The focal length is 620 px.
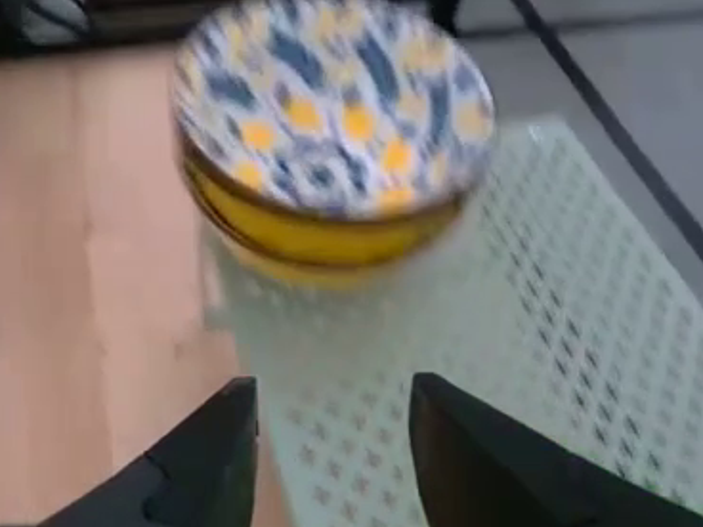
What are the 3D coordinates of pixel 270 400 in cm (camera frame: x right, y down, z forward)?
(-3.3, 5.5, 24.4)

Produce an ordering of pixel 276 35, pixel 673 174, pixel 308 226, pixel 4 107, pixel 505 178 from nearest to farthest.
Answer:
1. pixel 308 226
2. pixel 276 35
3. pixel 505 178
4. pixel 4 107
5. pixel 673 174

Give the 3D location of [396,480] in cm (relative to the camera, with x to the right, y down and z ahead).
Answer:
(1.6, 8.3, 23.6)

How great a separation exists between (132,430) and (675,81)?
7.237 ft

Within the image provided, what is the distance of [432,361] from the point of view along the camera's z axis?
271 mm

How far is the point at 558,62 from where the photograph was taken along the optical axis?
82.51 inches

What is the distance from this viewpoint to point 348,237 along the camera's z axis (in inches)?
8.33

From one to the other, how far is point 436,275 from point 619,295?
86 millimetres

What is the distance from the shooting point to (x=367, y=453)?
240 millimetres

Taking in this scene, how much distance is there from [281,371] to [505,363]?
3.83 inches

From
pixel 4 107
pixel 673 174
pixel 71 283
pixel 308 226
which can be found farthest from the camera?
pixel 673 174

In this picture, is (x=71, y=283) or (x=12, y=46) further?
(x=12, y=46)

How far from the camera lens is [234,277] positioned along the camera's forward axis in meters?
0.28

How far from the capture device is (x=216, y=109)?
0.22 metres

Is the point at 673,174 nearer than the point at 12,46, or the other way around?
the point at 12,46

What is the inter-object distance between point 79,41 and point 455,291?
0.44m

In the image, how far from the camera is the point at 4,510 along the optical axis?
31.9 centimetres

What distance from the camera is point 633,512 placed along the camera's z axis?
0.209 ft

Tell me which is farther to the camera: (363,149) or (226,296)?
(226,296)

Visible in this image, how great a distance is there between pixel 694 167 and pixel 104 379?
1.91m

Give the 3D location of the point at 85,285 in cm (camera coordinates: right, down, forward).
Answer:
(-18.5, 1.5, 41.1)

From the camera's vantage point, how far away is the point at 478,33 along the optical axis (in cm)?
213.7

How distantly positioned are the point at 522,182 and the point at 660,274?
7.8cm
